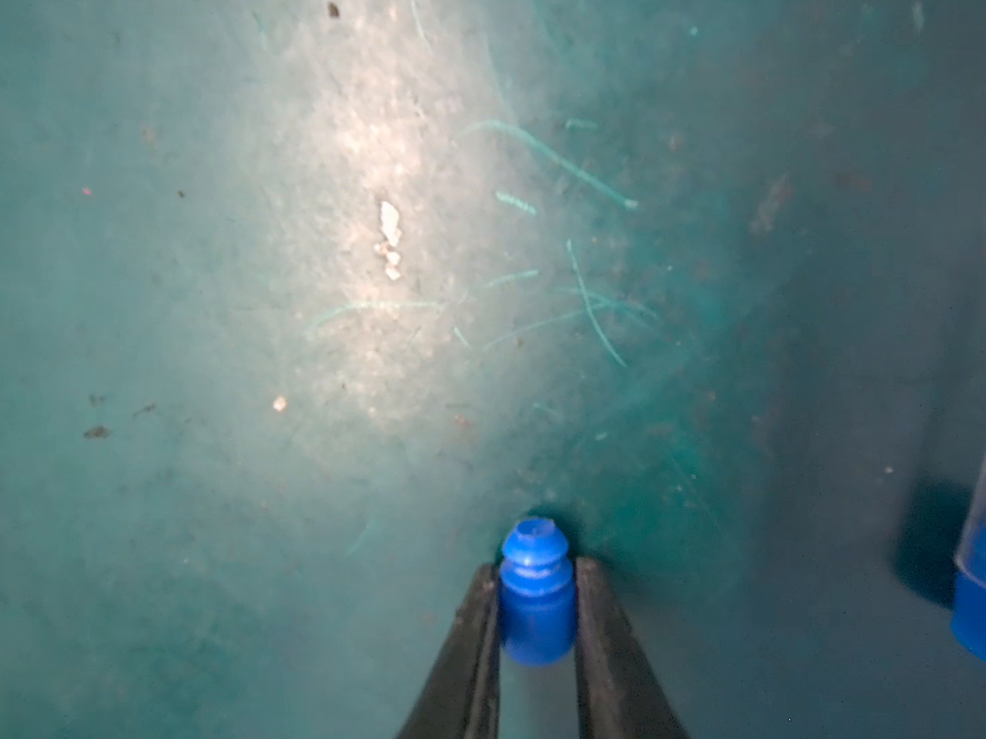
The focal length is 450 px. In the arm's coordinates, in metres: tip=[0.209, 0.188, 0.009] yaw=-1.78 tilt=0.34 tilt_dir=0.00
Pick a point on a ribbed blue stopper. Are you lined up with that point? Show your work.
Ribbed blue stopper: pixel (536, 612)
Going straight down, the gripper lands at: (530, 594)
Gap right in the picture ~ 0.001 m
Gap up in the picture ~ 0.003 m
Picture right, in the arm's axes = (cos(yaw), sin(yaw)) = (cos(-1.78), sin(-1.78)) = (-0.208, -0.978)
Picture up, in the arm's axes = (-sin(yaw), cos(yaw)) = (0.978, -0.208)
Move = gap right * picture right + gap up * picture up = 0.001 * (-0.208, -0.978) + 0.003 * (0.978, -0.208) = (0.003, -0.002) m
Target = tip + move = (0.209, 0.188) + (0.003, -0.002) = (0.212, 0.186) m
Distance to move = sqrt(0.003**2 + (-0.002)**2) = 0.004 m
Lined up (within 0.02 m)? 0.004 < 0.02, so yes
